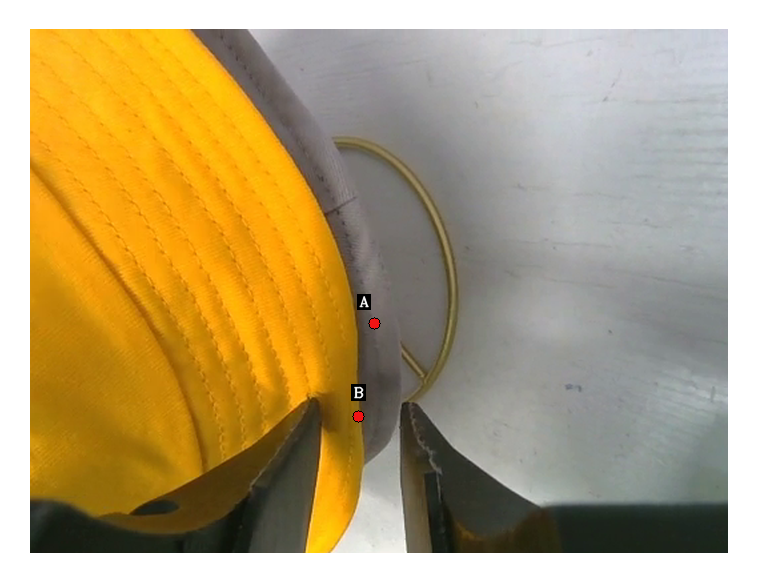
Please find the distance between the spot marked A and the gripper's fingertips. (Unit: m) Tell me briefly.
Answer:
0.03 m in a straight line.
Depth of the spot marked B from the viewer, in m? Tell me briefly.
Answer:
I'd say 0.15 m.
